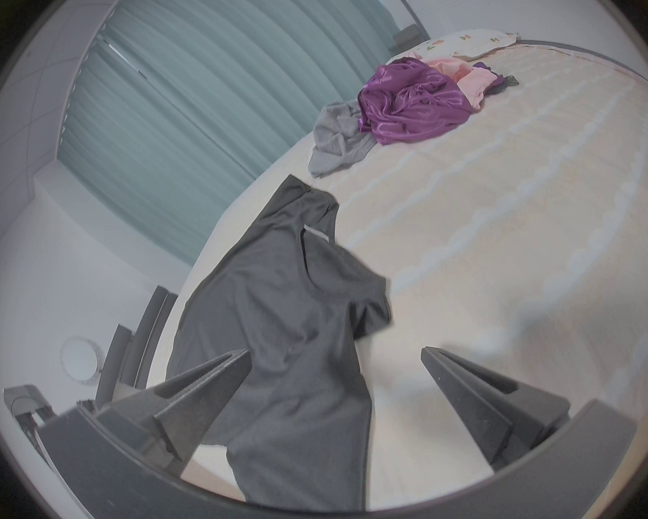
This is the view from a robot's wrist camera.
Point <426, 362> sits 84mm from the camera.
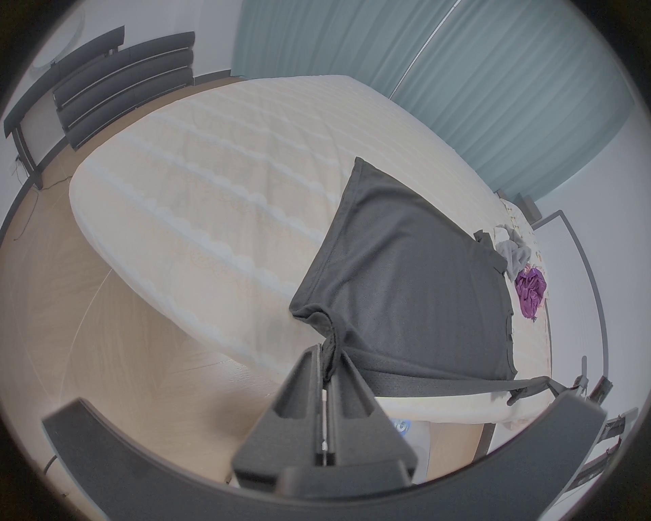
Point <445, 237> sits 325mm from the camera.
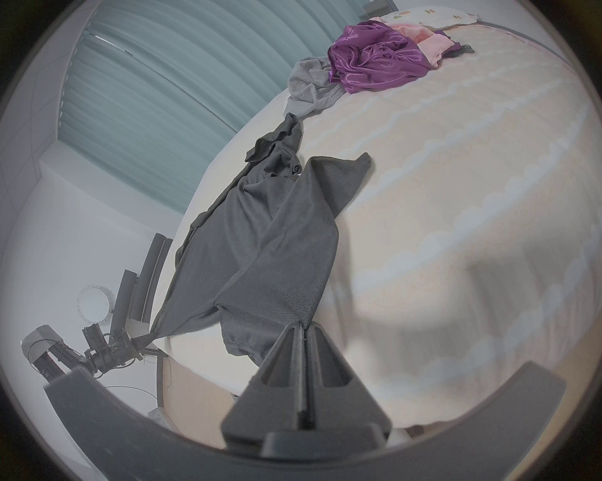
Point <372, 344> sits 94mm from the camera.
